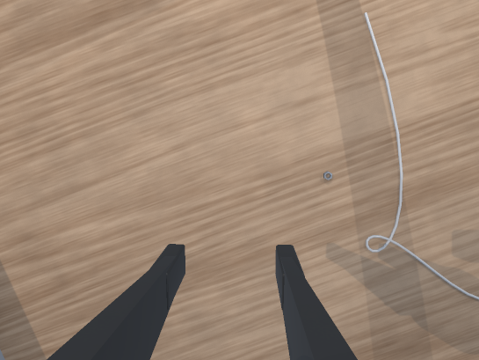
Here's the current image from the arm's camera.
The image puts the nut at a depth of 354 millimetres.
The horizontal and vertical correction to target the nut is 111 millimetres right and 16 millimetres up.
